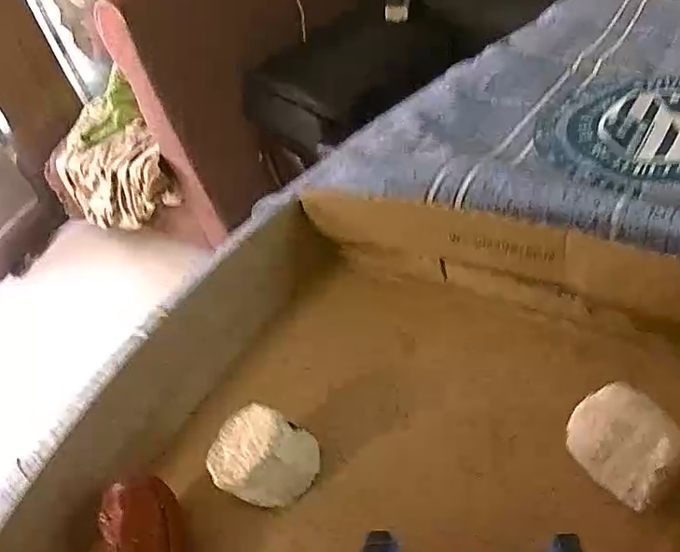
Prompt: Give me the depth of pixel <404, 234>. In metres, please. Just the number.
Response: 0.23

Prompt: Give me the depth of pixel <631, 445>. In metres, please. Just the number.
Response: 0.13

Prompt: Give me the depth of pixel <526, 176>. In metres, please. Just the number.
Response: 0.25

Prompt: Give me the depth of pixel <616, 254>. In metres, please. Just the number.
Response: 0.16

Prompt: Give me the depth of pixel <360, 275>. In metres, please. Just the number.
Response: 0.25

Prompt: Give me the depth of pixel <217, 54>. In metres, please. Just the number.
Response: 1.34

